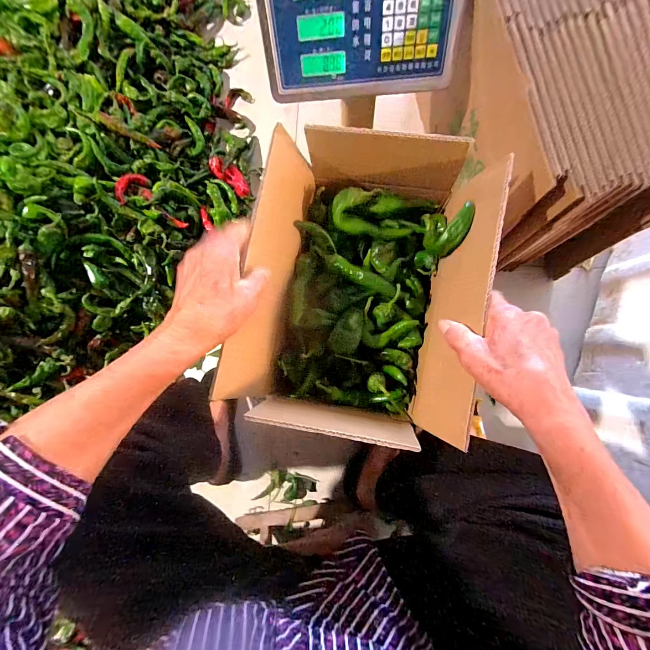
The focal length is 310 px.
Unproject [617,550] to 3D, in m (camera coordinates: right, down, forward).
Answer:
(0.191, 0.147, 0.200)

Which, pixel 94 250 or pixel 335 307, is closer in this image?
pixel 335 307

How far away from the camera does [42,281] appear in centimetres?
54.6

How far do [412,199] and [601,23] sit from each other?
0.227 m

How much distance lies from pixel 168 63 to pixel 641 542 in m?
1.009

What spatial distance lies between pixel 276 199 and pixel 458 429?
11.77 inches

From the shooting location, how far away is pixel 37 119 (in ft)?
1.794

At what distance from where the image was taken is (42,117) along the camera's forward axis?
552mm

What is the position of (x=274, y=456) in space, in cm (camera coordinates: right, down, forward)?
(-10.7, 28.2, 65.8)

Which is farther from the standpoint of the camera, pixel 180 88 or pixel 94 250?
pixel 180 88

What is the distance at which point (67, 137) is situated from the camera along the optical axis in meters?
0.573

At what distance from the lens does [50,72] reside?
582 mm

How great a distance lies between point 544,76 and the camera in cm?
30.1

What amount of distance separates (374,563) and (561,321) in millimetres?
562

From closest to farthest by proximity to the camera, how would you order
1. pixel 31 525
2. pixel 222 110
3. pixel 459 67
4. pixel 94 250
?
pixel 31 525
pixel 459 67
pixel 94 250
pixel 222 110

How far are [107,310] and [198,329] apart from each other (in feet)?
1.566

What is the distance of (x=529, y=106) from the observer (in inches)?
11.88

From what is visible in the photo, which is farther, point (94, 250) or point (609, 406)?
point (94, 250)

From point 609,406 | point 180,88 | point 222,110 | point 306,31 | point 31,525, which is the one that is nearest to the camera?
point 31,525

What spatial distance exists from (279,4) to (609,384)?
71.6 centimetres

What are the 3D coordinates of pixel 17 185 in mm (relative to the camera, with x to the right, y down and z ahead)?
(-529, -241, 529)

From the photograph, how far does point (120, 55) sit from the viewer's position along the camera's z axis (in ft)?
2.098

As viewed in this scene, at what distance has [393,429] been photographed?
369 millimetres
